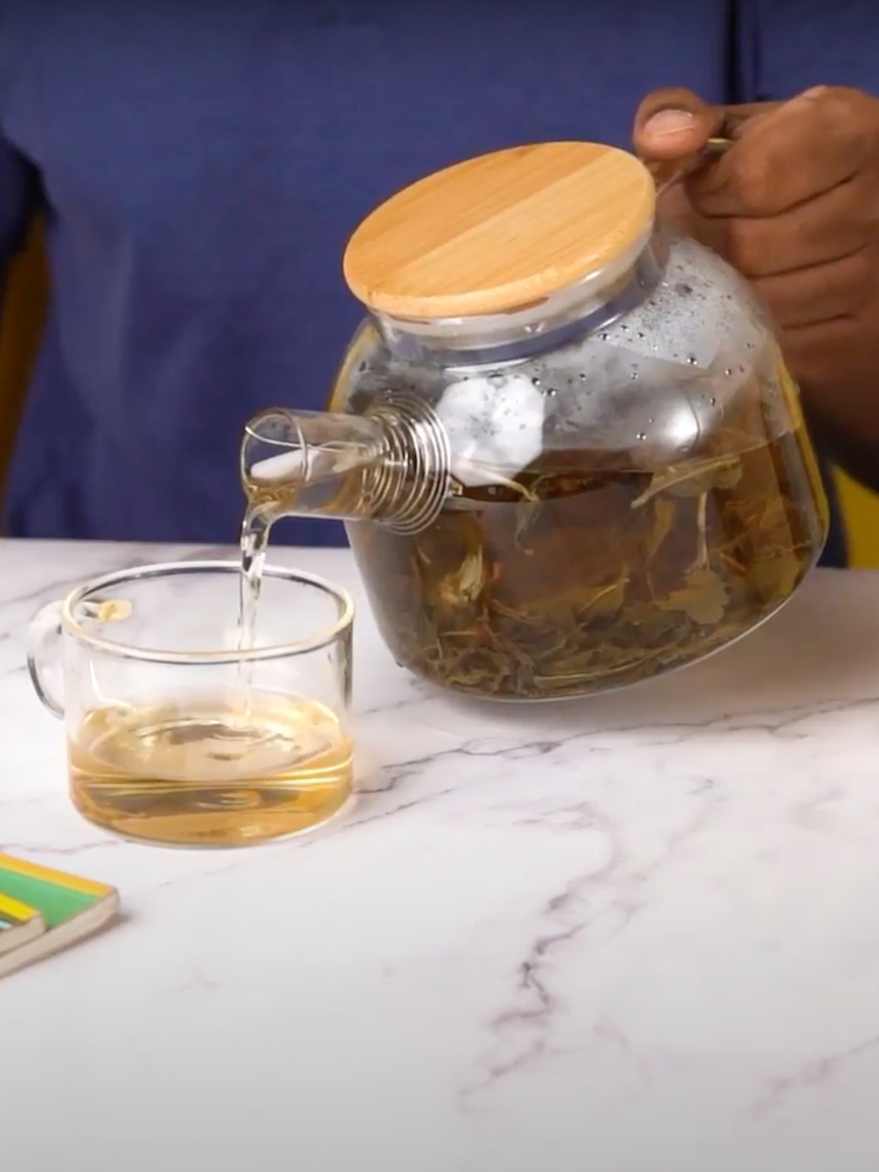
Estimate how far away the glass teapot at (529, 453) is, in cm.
71.3
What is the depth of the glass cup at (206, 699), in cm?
69.2
